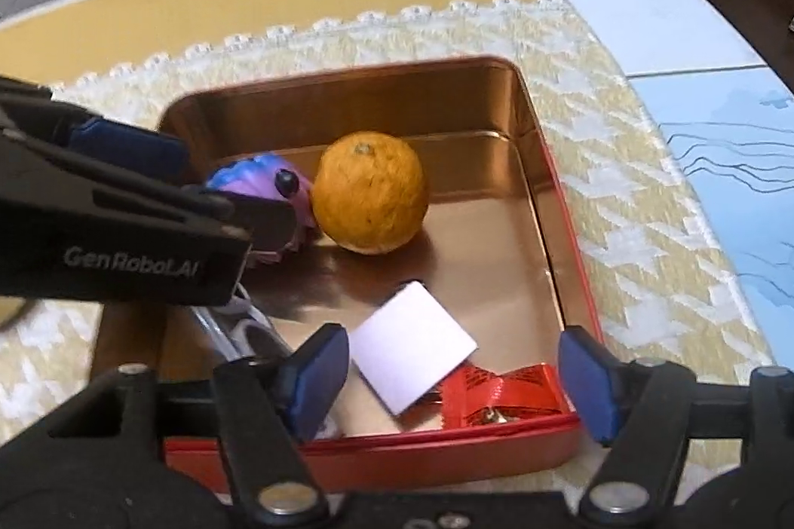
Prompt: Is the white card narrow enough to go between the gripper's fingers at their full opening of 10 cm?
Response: yep

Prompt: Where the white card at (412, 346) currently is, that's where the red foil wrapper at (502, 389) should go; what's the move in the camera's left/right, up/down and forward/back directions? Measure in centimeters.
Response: left by 3.4, up by 1.1 and forward by 2.1

